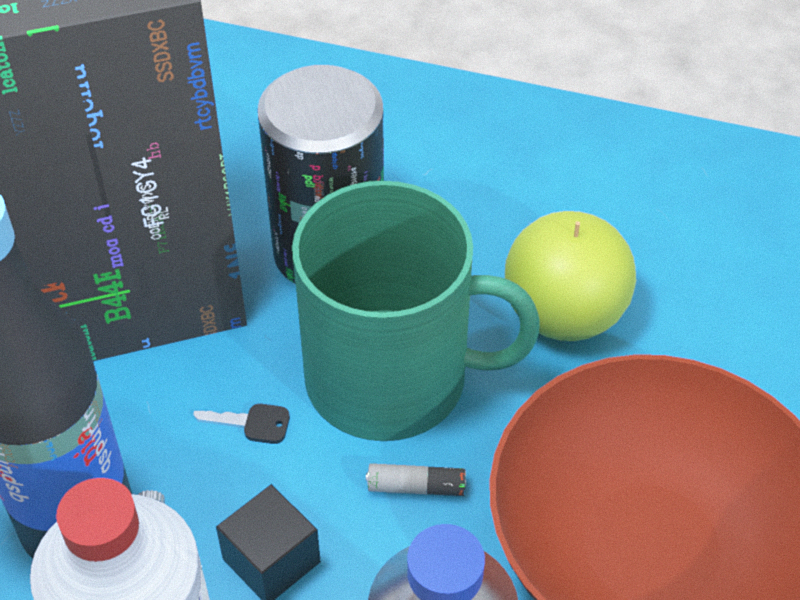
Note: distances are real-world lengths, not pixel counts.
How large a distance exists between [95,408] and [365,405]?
5.93 inches

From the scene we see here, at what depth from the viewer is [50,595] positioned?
1.790 feet

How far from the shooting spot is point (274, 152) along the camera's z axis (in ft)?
2.321

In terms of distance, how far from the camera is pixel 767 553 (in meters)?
0.669

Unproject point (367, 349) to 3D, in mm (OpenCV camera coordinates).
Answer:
(-16, 24, 661)

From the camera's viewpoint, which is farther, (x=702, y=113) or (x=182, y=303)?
(x=702, y=113)

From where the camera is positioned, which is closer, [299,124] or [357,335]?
[357,335]

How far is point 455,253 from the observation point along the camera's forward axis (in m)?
0.700

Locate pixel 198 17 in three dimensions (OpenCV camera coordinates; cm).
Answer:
(-8.9, -12.4, 59.7)

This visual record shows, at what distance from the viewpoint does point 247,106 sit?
0.885 m

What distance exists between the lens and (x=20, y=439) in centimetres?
58.3

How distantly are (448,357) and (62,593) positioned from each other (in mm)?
235

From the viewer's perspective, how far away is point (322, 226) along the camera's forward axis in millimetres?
697

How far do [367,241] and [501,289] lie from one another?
0.091 meters

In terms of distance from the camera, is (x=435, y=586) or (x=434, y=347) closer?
(x=435, y=586)

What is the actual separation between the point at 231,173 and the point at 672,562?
363mm

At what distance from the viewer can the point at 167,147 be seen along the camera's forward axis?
65.0cm

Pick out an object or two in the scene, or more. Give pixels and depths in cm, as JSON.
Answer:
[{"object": "battery", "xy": [416, 479], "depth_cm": 69.4}, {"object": "key", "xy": [253, 422], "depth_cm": 72.7}]
